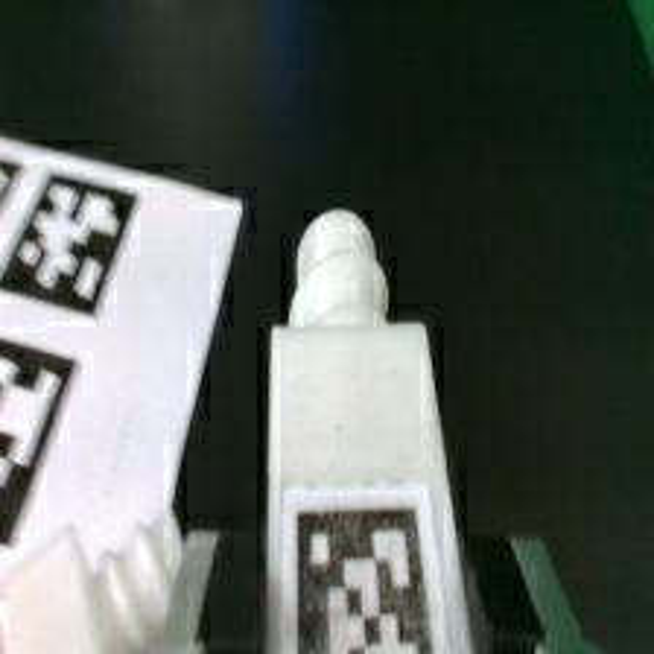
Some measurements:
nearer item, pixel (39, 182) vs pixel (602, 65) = pixel (39, 182)
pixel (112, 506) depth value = 6.2 inches
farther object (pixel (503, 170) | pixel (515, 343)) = pixel (503, 170)
